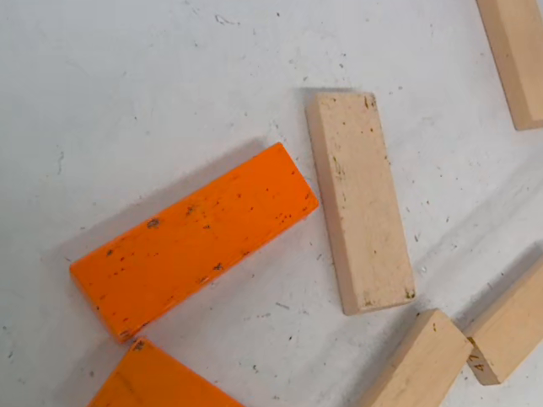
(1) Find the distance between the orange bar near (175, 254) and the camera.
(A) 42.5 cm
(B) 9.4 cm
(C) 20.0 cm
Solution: C
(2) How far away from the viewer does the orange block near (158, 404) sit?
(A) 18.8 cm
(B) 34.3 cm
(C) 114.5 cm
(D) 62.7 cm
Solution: A
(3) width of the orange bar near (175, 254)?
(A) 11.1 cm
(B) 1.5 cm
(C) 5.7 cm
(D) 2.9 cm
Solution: D
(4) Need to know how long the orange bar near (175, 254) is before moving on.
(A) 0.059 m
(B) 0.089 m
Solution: B
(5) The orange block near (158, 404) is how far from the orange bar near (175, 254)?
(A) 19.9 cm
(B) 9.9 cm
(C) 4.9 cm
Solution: C
